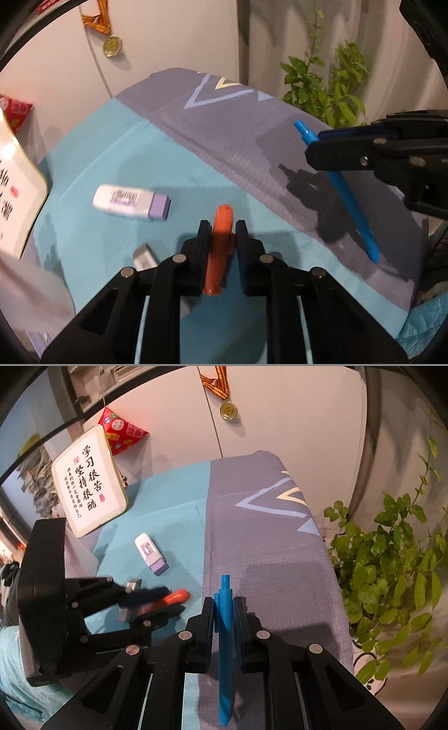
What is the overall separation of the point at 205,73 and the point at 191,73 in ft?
0.12

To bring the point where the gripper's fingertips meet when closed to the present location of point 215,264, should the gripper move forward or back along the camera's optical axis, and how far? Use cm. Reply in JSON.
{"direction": "back", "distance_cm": 3.1}

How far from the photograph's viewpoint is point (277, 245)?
0.12m

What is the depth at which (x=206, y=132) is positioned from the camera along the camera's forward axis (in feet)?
0.61

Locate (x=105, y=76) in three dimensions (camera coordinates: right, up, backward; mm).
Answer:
(-349, 310, -334)

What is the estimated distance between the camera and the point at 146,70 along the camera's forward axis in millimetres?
419

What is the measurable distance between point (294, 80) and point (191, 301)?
1.613ft

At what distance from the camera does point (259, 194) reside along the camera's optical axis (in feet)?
0.46

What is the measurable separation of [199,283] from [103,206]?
0.373ft

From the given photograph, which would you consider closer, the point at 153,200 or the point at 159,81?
the point at 153,200

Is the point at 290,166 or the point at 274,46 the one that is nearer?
the point at 290,166

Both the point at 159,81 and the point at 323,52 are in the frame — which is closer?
the point at 159,81

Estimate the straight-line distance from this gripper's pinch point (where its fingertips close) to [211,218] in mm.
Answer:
12

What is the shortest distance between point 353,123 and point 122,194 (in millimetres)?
542

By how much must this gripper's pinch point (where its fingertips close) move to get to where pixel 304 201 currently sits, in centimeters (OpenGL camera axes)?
(6.8, 1.9, -0.4)

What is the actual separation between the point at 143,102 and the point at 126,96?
0.07 metres

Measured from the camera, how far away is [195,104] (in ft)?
0.72

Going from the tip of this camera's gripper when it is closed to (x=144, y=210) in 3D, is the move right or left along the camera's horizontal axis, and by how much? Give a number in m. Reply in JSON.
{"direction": "left", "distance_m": 0.063}

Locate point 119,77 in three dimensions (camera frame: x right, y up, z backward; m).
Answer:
(-0.319, 0.317, -0.370)

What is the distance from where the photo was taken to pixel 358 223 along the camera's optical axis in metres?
0.09

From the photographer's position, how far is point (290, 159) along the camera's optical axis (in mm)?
159

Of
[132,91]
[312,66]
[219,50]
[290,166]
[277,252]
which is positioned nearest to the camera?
[277,252]

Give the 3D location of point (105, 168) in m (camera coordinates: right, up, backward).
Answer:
(-0.140, 0.017, -0.167)

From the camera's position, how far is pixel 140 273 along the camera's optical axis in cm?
6.5

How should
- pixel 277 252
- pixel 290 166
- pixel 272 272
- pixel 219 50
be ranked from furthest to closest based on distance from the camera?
pixel 219 50
pixel 290 166
pixel 277 252
pixel 272 272

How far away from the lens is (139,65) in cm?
39.0

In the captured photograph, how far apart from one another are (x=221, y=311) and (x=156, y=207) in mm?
93
